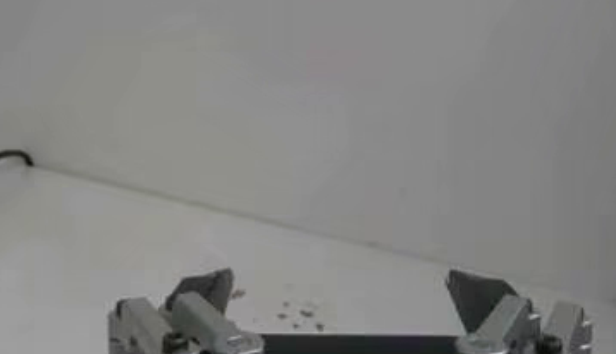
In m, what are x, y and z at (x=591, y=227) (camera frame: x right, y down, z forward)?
(0.249, 0.044, 0.499)

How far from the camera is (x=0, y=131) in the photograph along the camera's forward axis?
620mm

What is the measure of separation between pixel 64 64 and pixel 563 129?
0.483 metres

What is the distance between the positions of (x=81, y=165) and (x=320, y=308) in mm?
323

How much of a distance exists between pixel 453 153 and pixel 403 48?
0.104 meters

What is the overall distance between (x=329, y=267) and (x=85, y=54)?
0.325m

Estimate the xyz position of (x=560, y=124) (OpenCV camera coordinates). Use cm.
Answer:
(21.6, -4.5, 48.2)

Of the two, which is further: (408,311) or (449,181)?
(449,181)

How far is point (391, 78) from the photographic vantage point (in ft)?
1.656

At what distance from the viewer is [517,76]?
1.574 ft

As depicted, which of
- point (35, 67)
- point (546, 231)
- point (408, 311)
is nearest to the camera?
point (408, 311)

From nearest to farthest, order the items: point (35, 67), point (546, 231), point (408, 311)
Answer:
point (408, 311), point (546, 231), point (35, 67)

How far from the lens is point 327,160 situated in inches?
21.22

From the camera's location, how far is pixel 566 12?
45.7 cm

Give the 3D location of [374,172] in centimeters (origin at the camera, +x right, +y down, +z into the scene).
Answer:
(6.2, -0.4, 53.2)

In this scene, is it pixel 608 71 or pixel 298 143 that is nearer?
pixel 608 71

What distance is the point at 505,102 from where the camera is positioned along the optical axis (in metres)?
0.488

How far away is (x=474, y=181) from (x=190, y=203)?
278 mm

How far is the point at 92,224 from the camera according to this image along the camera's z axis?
50.3cm

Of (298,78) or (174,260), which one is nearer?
(174,260)

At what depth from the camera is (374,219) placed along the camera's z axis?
54.3 centimetres

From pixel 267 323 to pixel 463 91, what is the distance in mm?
258

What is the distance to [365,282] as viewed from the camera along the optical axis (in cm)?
48.0
